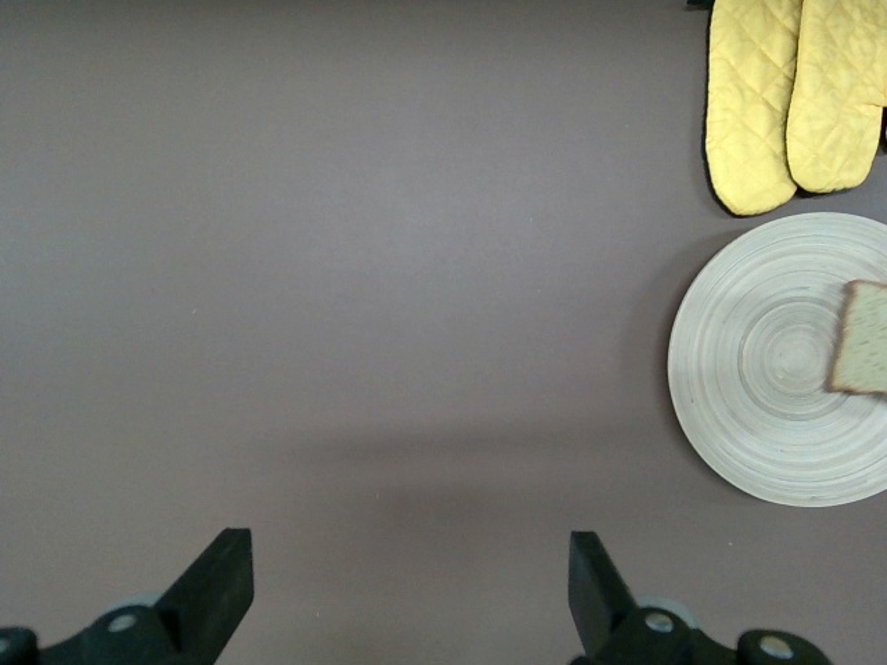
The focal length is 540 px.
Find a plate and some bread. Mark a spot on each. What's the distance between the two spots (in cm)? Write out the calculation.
Plate: at (793, 442), depth ≈ 55.4 cm
Bread: at (861, 356), depth ≈ 55.1 cm
Difference across the image ≈ 11.3 cm
Depth difference = 55.4 − 55.1 = 0.3 cm
Distance = √(difference across the image² + depth difference²) = √(11.3² + 0.3²) = 11.3 cm
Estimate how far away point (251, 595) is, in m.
0.154
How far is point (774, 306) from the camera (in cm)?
54.9
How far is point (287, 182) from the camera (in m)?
0.566
